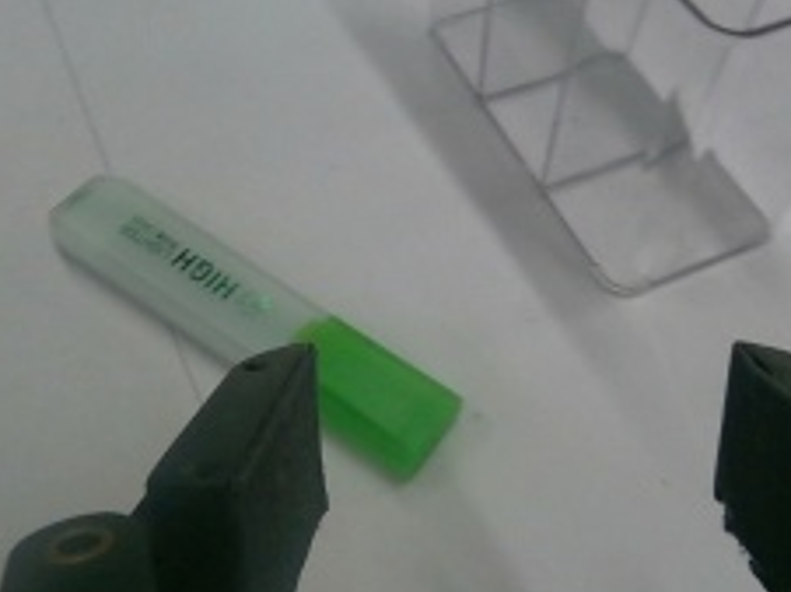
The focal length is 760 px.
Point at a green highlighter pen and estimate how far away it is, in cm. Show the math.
Position in the image: (229, 306)
Edges: (224, 360), (277, 282)
Span in pixels = sqrt((277 - 224)**2 + (360 - 282)**2) = 94 px
Physical span ~ 2.3 cm
Depth = focal length * physical span / span in pixels = 760 * 2.3 / 94 = 18.6 cm
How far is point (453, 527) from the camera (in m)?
0.177
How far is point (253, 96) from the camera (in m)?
0.244
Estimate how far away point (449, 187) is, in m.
0.230
